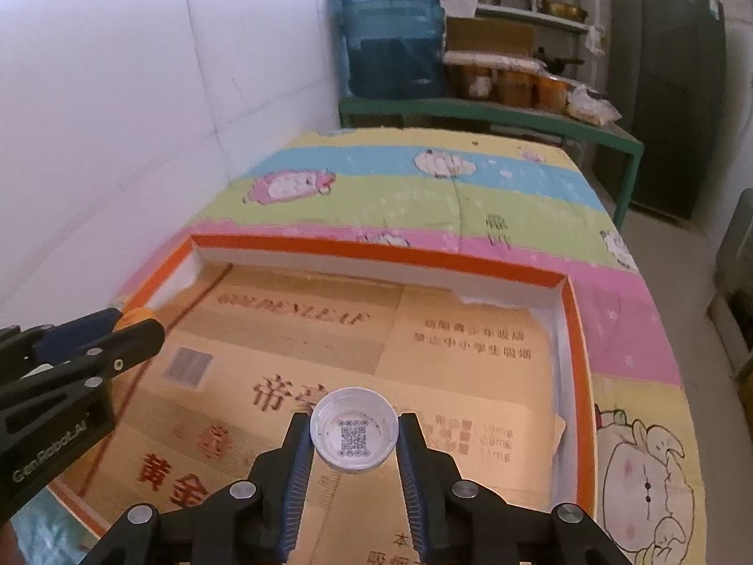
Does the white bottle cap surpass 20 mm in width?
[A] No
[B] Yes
B
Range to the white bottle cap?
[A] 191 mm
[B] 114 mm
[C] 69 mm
B
